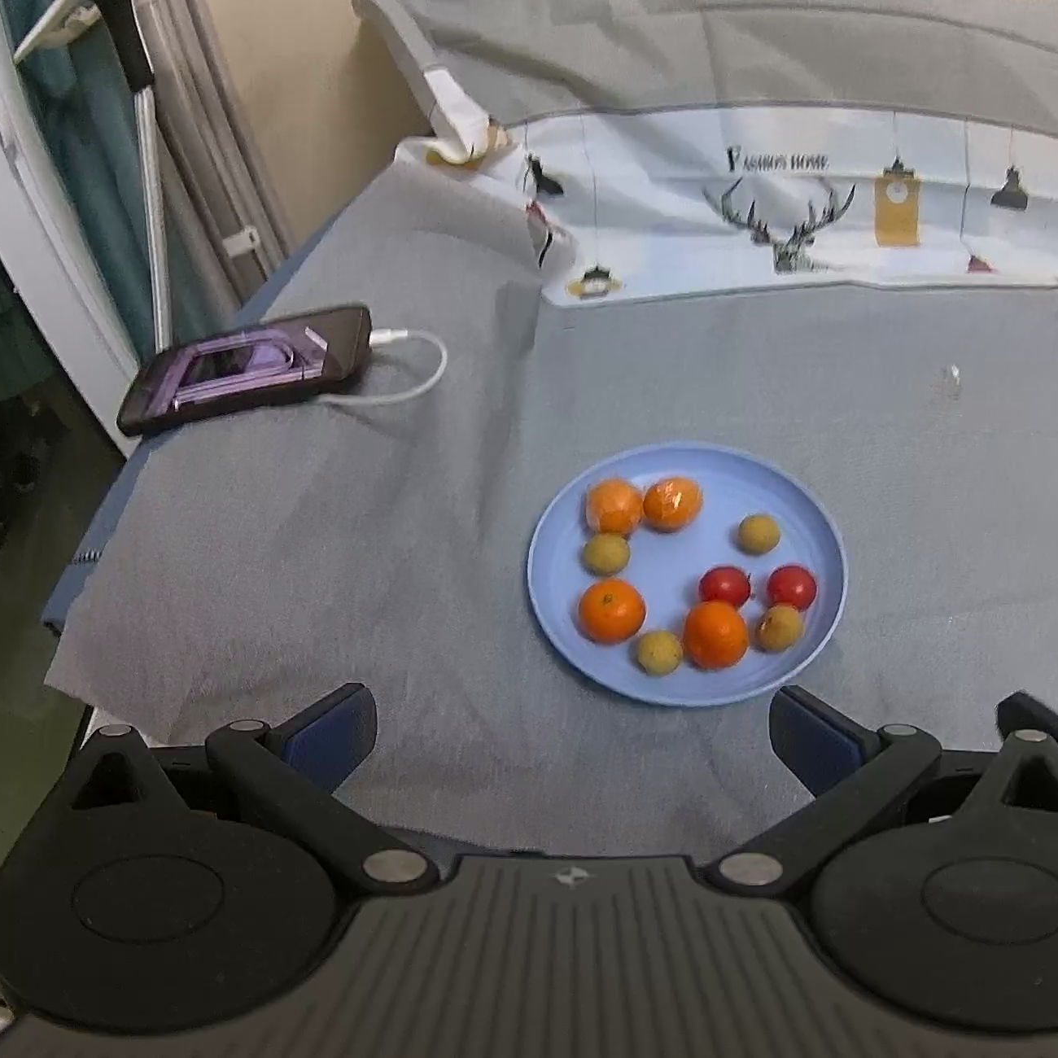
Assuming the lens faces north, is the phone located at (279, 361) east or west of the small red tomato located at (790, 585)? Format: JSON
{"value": "west"}
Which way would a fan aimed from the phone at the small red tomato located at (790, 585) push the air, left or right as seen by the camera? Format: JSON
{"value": "right"}
